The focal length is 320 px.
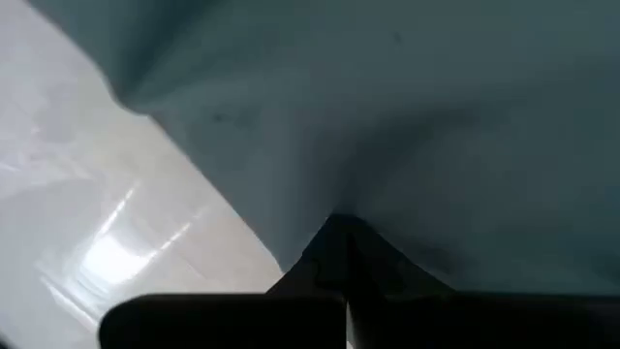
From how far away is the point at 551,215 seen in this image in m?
0.107

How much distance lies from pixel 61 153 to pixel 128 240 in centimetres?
5.5

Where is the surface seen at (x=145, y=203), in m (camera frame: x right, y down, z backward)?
(-0.086, 0.014, -0.161)

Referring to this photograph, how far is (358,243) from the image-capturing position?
8.1 centimetres

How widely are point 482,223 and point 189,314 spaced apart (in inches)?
4.26

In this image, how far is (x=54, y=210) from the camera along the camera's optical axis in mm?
169

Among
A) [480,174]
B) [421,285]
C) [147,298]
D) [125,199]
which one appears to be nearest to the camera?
[147,298]

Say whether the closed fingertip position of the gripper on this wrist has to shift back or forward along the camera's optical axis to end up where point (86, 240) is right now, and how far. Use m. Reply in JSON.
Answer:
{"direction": "forward", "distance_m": 0.063}

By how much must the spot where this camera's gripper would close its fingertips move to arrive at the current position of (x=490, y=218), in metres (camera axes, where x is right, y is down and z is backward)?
(0.053, -0.003, -0.002)

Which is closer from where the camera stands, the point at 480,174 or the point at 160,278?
the point at 480,174

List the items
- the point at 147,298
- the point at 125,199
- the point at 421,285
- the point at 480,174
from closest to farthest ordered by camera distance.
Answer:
the point at 147,298, the point at 421,285, the point at 480,174, the point at 125,199

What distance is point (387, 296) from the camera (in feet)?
0.192

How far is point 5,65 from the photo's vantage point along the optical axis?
149 millimetres

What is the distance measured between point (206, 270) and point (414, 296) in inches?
5.42

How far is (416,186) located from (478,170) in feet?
0.071

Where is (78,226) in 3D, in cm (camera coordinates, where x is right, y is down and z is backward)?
(-12.8, 2.8, -17.0)

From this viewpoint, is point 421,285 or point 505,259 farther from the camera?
point 505,259

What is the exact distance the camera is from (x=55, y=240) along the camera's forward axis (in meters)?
0.175

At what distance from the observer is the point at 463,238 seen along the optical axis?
11.4 cm

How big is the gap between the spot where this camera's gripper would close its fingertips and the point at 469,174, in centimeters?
4.8

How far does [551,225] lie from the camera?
0.108m

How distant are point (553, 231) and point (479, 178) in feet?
0.104

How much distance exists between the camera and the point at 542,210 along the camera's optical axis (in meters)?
0.107

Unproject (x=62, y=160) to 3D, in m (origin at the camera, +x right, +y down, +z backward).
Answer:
(-0.129, -0.008, -0.159)

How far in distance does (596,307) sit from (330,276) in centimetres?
4.1

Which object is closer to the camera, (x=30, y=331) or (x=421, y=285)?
(x=421, y=285)

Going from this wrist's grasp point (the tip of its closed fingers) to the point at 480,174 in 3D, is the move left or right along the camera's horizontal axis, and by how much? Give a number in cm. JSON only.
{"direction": "right", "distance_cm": 4.8}
